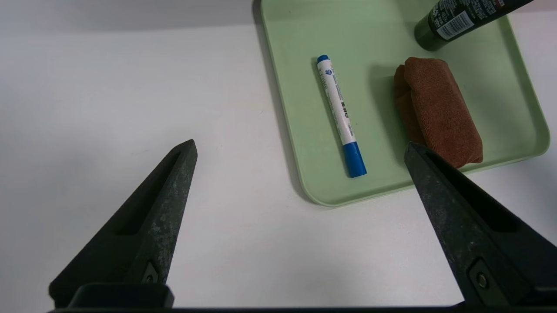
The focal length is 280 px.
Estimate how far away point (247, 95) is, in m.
0.31
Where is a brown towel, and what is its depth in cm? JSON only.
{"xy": [437, 122], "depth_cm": 29.7}
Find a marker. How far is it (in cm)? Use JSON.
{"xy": [354, 162], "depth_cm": 30.6}
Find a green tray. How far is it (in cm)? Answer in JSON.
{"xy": [357, 31], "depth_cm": 35.9}
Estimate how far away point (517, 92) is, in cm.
40.9
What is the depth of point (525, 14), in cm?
45.3
